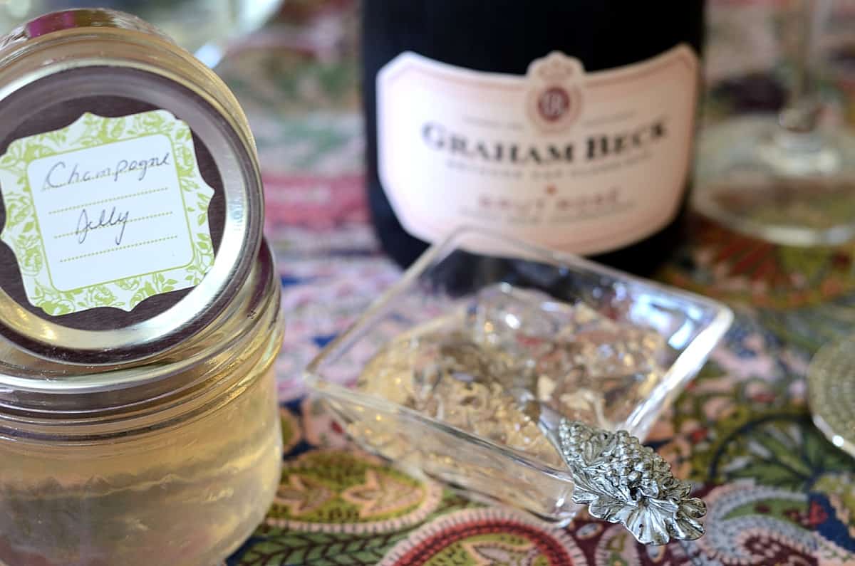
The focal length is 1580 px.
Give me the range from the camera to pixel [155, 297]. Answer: ~32.2 centimetres
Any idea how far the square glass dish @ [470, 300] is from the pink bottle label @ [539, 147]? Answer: ~4.4 centimetres
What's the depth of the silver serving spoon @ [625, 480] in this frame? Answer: ~31.5 centimetres
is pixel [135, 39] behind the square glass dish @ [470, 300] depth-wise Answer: no
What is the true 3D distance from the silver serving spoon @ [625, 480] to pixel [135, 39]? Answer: ~13.0 centimetres
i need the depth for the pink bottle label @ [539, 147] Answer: ~40.7 centimetres
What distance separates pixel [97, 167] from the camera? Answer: ~31.6 centimetres
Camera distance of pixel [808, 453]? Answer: ~37.8 centimetres
